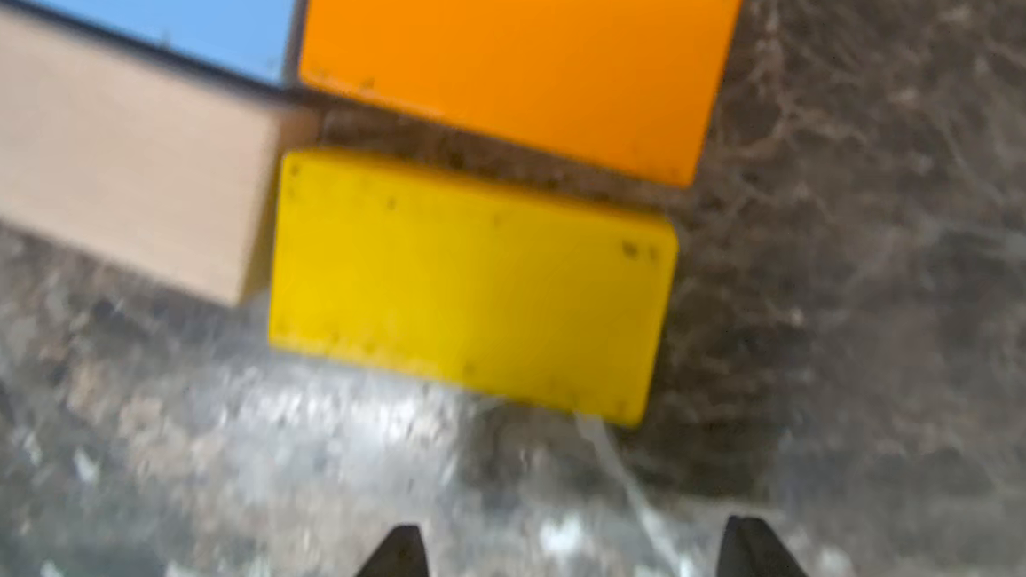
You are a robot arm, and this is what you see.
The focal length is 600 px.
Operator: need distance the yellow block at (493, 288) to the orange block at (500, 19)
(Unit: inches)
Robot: Approximately 1.4 in.
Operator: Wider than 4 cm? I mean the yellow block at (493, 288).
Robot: no
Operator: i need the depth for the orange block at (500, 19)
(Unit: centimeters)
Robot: 8.1 cm or so.
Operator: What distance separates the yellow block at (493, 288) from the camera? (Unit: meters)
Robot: It's 0.089 m away.
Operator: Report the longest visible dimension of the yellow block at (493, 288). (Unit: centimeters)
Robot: I make the yellow block at (493, 288) about 5.9 cm.
